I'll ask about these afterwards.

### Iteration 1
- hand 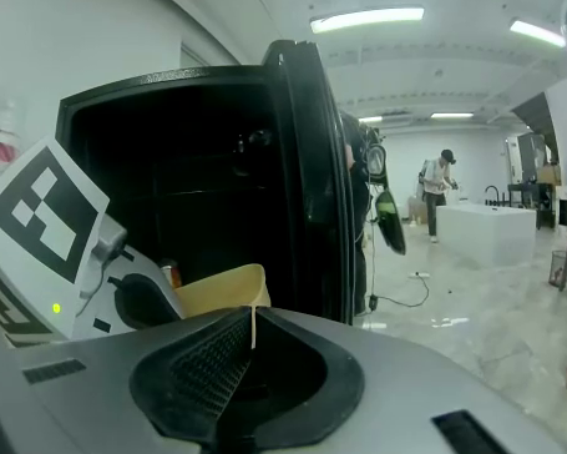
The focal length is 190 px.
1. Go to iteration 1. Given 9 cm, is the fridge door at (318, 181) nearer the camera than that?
No
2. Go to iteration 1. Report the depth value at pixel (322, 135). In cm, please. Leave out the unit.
20.6

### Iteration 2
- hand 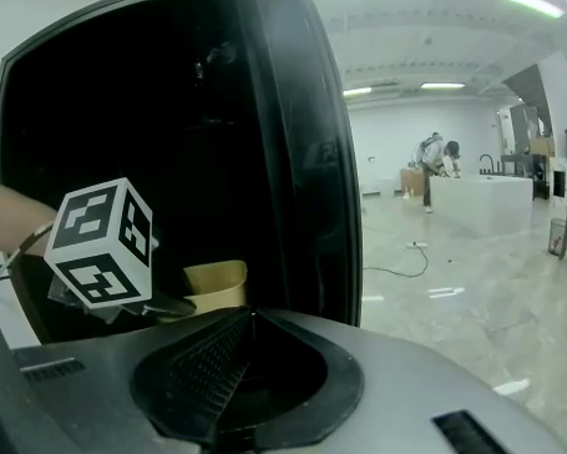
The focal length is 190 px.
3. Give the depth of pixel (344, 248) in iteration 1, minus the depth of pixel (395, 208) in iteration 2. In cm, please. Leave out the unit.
-307.7
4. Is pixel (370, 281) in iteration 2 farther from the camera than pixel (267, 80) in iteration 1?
Yes
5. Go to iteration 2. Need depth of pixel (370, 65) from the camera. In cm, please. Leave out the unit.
291.6
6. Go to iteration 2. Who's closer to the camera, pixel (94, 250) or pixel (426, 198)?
pixel (94, 250)
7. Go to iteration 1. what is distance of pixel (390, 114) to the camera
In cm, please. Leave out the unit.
379.8
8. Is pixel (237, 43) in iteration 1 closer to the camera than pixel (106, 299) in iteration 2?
No
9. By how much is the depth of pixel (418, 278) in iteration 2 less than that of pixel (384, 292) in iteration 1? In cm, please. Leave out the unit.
31.2
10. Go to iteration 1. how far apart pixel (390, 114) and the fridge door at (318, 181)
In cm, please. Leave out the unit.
506.5
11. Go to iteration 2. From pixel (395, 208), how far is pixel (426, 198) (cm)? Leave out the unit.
57.7
